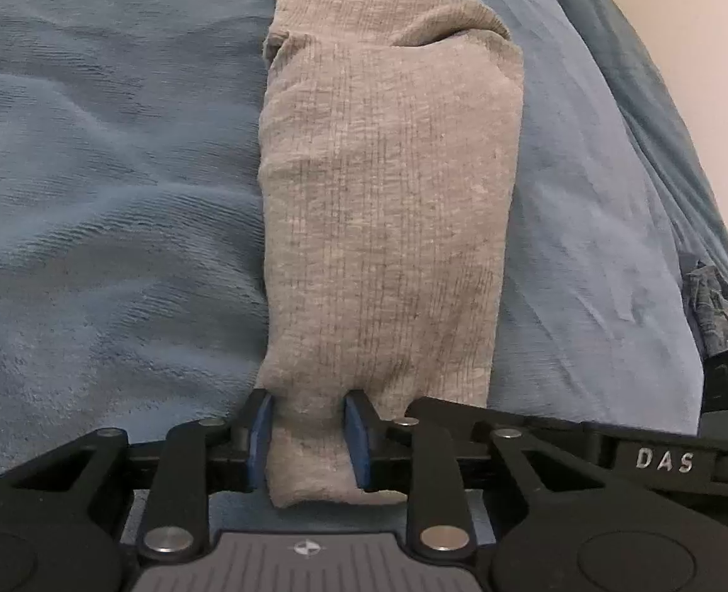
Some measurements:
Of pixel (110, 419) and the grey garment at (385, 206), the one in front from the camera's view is pixel (110, 419).
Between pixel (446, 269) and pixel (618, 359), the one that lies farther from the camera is pixel (618, 359).
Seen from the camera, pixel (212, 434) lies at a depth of 0.093 metres.
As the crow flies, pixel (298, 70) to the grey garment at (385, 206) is 0.063 metres.
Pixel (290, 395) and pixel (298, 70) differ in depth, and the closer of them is pixel (290, 395).
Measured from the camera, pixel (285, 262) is 0.138 metres away.
